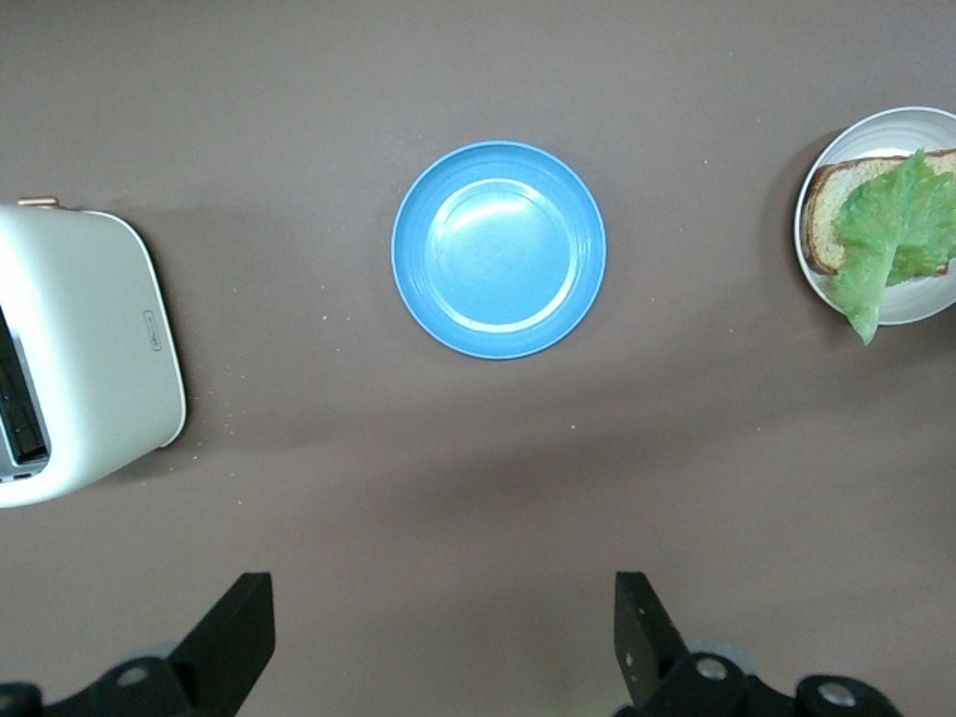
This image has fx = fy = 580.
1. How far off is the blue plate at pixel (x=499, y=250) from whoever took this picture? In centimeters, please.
55.4
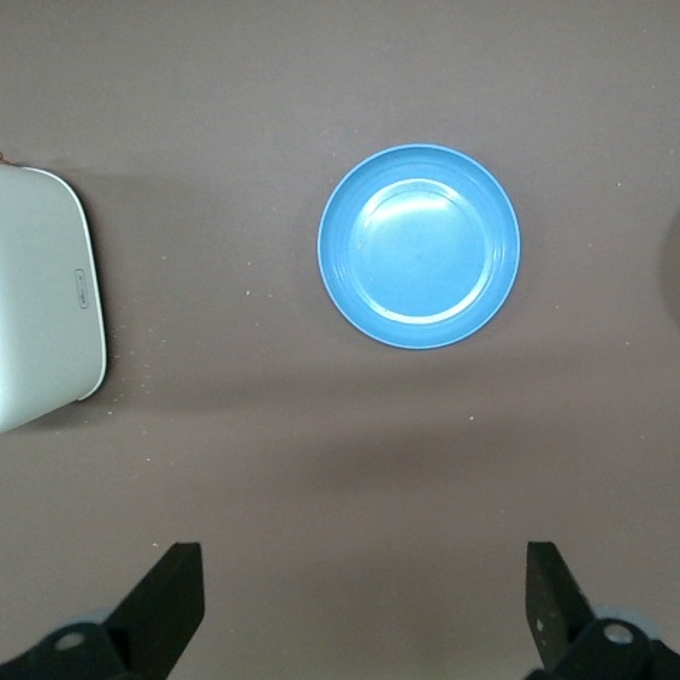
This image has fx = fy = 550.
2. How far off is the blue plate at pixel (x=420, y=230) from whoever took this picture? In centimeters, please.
55.3
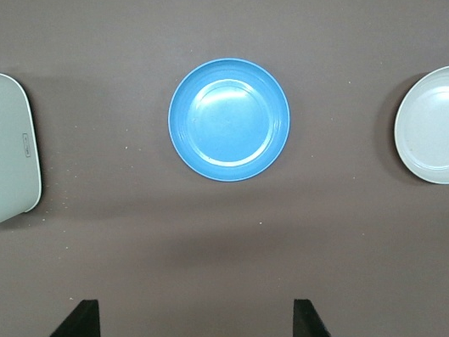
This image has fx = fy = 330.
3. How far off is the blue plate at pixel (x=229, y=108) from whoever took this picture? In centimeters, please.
55.1
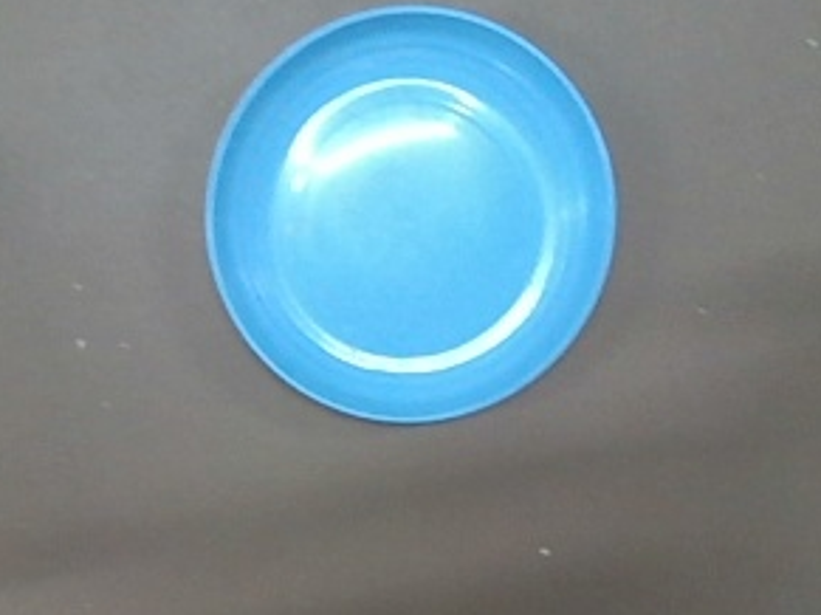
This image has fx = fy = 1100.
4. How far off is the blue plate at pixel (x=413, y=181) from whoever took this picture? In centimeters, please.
54.7
